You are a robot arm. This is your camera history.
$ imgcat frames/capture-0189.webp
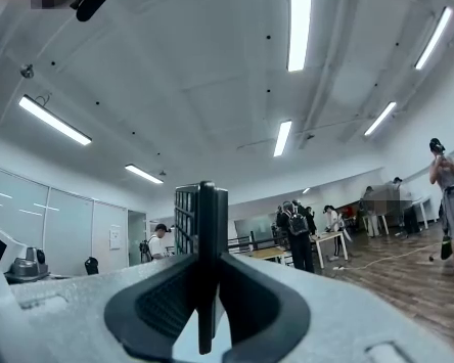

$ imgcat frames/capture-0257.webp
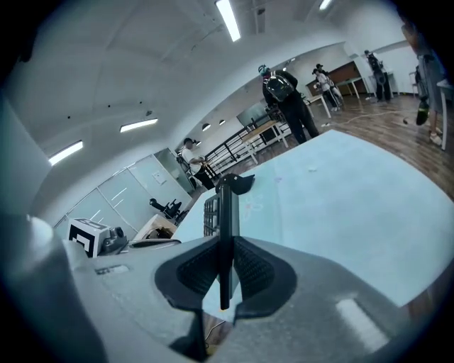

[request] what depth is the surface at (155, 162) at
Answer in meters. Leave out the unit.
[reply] 3.25
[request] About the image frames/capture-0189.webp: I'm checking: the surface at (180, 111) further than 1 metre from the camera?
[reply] Yes
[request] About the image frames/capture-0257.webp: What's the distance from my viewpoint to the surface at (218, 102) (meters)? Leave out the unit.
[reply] 2.95
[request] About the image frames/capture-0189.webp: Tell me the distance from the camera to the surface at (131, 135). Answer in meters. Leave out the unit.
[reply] 2.94
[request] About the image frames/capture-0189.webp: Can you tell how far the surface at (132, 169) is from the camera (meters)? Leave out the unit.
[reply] 2.71
